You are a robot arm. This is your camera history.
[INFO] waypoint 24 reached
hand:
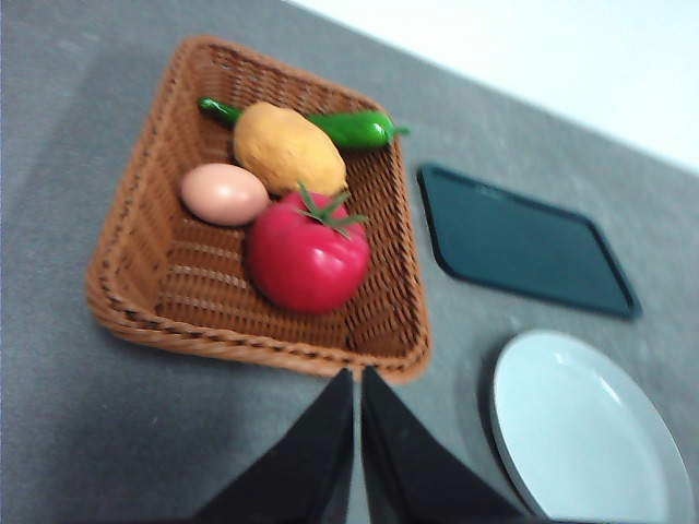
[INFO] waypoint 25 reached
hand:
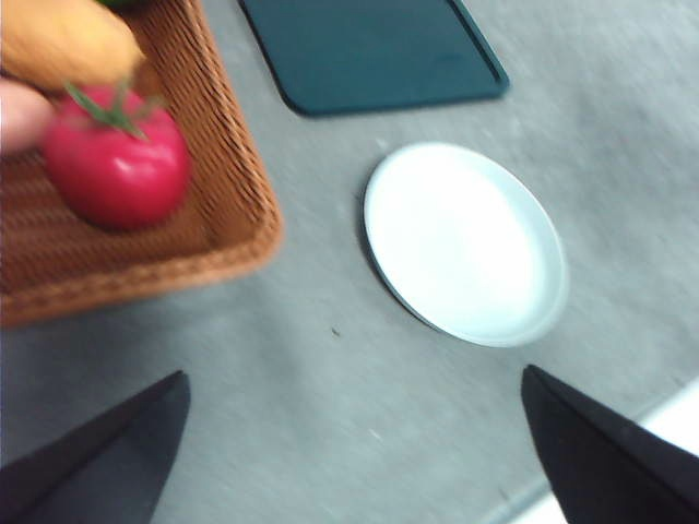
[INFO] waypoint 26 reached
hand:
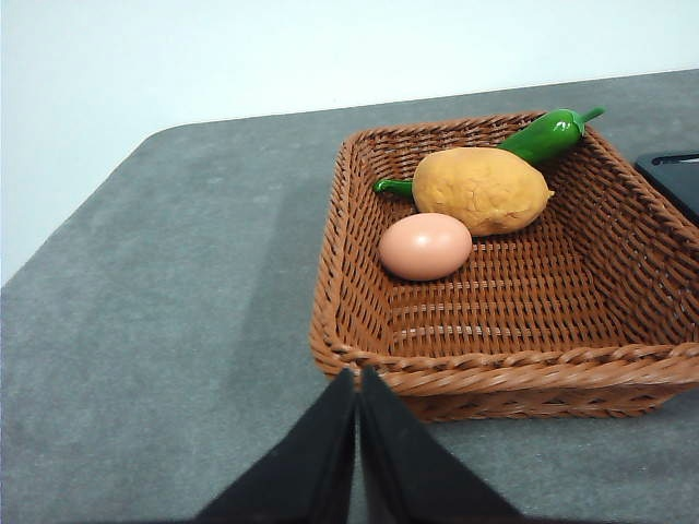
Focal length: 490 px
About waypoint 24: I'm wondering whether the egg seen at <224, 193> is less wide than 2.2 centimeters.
No
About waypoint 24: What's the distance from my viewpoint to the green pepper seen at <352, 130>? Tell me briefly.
42.4 centimeters, roughly.
